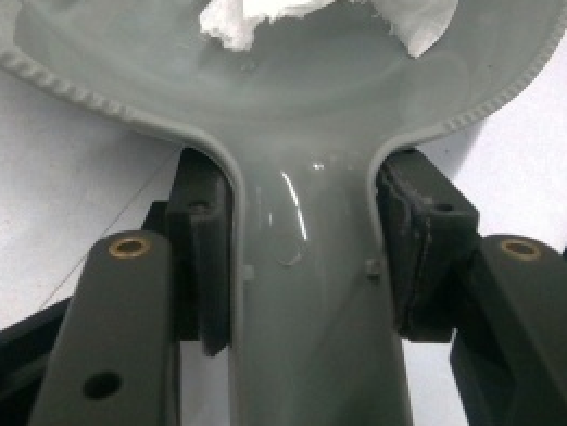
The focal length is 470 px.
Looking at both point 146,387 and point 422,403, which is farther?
point 422,403

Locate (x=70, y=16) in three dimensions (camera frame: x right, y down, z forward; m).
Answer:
(-0.046, -0.043, 0.102)

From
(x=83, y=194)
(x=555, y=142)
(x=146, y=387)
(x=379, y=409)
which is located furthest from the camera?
(x=555, y=142)

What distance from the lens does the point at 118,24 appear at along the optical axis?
0.106 m

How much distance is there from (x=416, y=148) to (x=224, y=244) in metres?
0.049

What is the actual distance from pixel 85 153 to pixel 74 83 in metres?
0.026

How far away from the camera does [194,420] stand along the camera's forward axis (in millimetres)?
103

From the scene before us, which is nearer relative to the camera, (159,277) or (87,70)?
(159,277)

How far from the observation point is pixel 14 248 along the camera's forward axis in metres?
0.099

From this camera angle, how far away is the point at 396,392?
81 millimetres

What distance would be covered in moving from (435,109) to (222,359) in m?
0.077

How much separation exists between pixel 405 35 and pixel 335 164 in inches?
1.94

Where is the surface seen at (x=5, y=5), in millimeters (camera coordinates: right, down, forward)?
(-56, -42, 93)

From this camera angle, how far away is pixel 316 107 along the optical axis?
0.115m

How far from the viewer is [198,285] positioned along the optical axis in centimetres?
7.9

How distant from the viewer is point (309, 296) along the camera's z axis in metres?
0.086

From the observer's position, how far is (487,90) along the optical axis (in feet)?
0.373

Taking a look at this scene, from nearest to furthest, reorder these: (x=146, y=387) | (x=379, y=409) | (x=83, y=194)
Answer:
(x=146, y=387) → (x=379, y=409) → (x=83, y=194)

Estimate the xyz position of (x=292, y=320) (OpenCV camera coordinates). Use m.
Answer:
(0.001, 0.019, 0.085)

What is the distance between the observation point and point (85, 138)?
0.353 ft

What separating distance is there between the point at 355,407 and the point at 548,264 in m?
0.038

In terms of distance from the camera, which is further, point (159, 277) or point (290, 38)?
point (290, 38)

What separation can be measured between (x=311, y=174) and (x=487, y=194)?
0.223 ft
